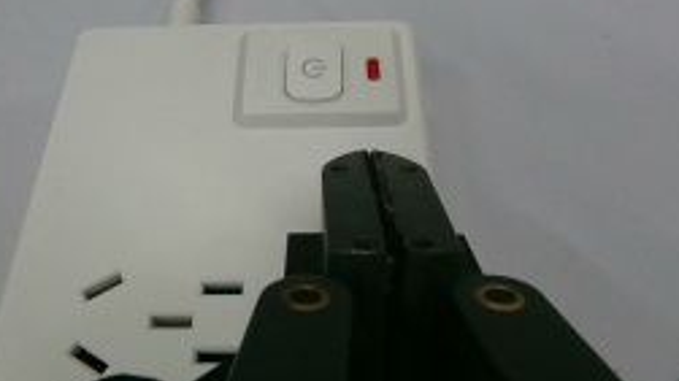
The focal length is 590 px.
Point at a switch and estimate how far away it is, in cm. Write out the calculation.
Pixel: (312, 74)
Opposite edges: (285, 71), (342, 71)
Size in the image = 342 - 285 = 57 px
Actual size ~ 1.3 cm
Depth = focal length * actual size / size in the image = 590 * 1.3 / 57 = 13.5 cm
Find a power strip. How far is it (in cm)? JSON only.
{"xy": [152, 233], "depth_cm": 11.7}
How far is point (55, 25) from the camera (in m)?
0.184
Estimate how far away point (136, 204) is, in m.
0.121
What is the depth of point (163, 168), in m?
0.125
